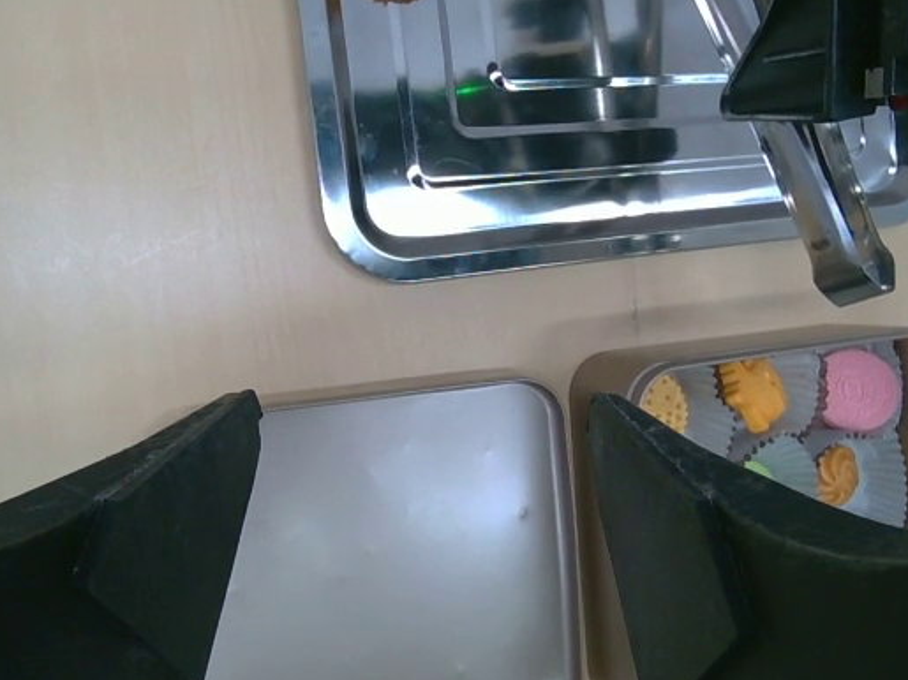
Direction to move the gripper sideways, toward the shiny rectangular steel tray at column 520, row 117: right.
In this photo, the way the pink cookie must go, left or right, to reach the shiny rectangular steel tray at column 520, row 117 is left.
